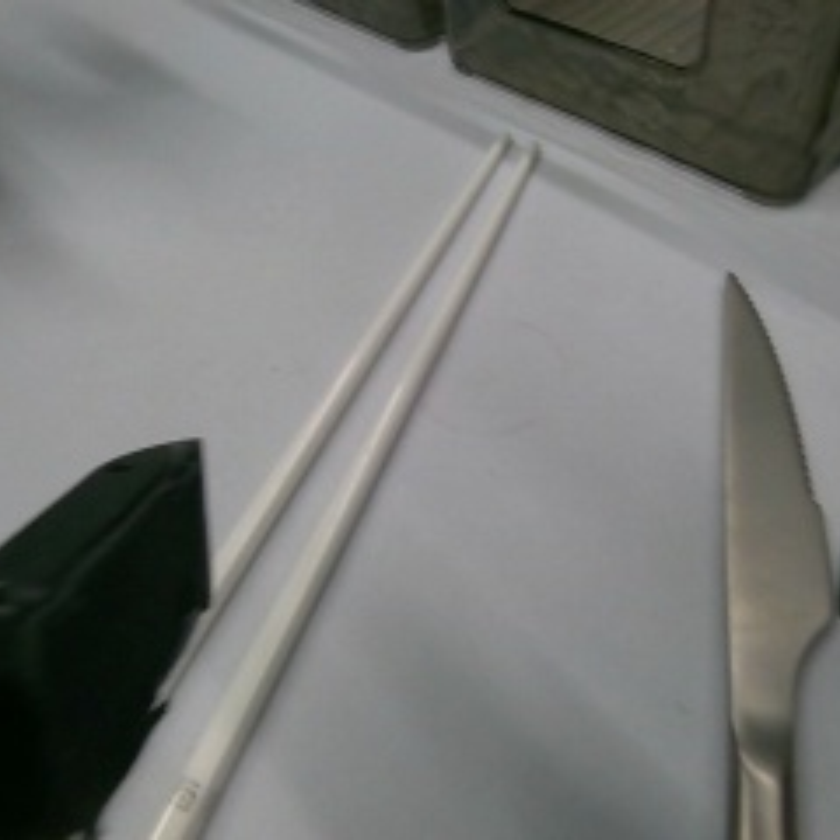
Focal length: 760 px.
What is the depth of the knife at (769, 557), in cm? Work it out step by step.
Real size ≈ 2.1 cm
Edge pixels: (725, 558), (826, 557)
Size in pixels = sqrt((826 - 725)^2 + (558 - 557)^2) = 101 px
Distance from the camera = focal length * real size / size in pixels = 760 * 2.1 / 101 = 15.8 cm
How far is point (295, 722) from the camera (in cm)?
15.4
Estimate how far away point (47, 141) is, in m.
0.309
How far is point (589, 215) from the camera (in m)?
0.235
